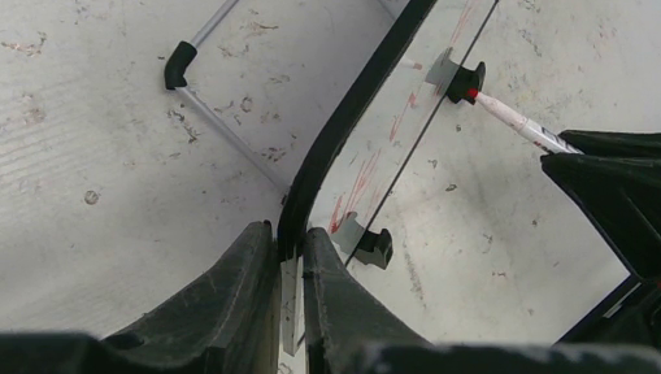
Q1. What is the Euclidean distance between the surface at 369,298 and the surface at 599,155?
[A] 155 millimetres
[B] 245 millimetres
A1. B

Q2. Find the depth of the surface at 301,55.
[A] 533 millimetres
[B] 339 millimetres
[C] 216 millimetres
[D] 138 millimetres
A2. B

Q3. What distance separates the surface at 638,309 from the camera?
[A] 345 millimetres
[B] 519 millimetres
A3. B

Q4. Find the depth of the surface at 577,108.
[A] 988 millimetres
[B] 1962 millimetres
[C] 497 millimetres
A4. C

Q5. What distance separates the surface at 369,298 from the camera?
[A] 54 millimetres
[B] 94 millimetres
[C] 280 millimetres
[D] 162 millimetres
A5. B

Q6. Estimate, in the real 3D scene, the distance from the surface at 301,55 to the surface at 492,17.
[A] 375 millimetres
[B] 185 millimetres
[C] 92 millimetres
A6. B

